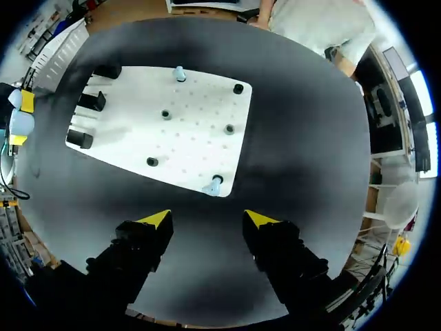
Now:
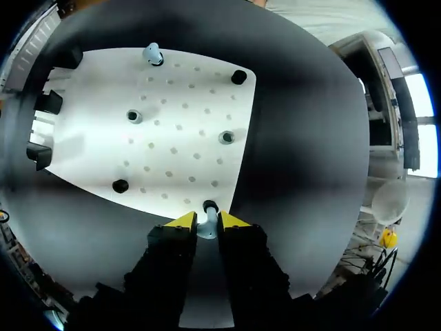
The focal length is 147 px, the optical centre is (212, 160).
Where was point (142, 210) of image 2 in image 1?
[166, 182]
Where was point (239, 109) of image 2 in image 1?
[239, 111]
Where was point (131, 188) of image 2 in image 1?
[161, 164]
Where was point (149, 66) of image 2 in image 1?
[176, 81]
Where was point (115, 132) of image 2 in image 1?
[151, 125]
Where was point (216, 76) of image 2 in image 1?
[223, 89]
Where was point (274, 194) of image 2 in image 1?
[270, 176]
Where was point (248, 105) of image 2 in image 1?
[245, 108]
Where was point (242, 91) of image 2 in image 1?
[241, 98]
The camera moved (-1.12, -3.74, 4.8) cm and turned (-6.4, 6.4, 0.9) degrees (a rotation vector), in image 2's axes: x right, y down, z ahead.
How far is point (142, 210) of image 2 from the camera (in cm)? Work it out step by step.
Same point in image 1: (166, 182)
Lens distortion: too large to triangulate
Depth by eye ≈ 11.8 cm
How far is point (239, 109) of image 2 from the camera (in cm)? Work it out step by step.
Same point in image 1: (239, 111)
Lens distortion: small
Without the rotation = (239, 111) rotated by (6.4, -6.4, -0.9) degrees = (222, 93)
Disparity in x = 222 - 239 = -17 px
Pixels from centre = 222 - 212 = 10 px
Depth = (focal length × move right - pixels from centre × move ahead) / disparity = (147 × (-1.12) - 10 × 4.8) / (-17) = (-164.64 - 48) / (-17) = -212.64 / (-17) = 12.5 cm
